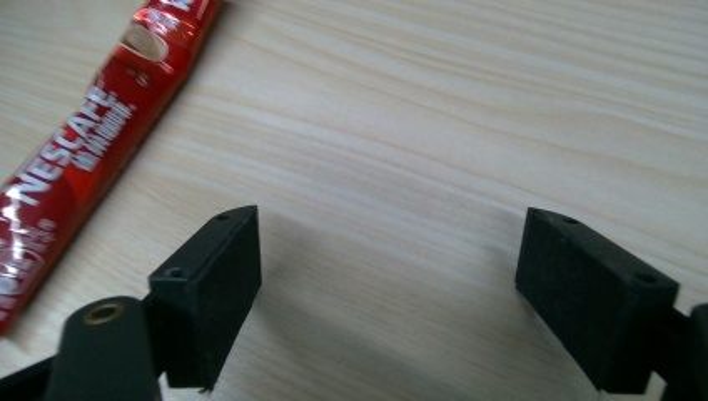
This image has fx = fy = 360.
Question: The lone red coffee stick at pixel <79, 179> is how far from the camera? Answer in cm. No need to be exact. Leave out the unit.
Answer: 11

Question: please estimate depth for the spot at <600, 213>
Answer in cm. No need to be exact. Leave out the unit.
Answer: 11

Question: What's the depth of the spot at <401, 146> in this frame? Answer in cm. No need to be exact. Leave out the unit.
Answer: 12

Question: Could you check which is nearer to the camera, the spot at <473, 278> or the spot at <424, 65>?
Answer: spot at <473, 278>

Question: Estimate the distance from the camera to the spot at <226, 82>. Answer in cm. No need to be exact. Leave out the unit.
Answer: 13

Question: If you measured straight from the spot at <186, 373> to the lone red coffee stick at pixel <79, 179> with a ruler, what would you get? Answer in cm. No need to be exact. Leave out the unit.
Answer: 8

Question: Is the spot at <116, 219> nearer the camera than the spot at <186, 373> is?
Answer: Nope

